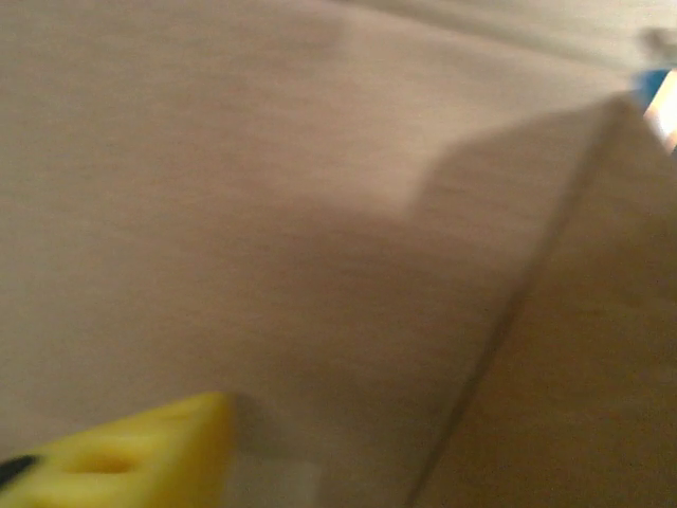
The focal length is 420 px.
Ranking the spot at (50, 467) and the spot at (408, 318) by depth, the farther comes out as the spot at (408, 318).
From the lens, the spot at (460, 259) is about 0.08 m away.
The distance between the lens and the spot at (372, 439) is 0.10 m.
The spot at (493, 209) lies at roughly 0.08 m from the camera.
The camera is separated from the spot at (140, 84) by 0.08 m.
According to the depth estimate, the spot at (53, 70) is 0.08 m from the camera.
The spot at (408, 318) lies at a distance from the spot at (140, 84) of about 0.07 m.
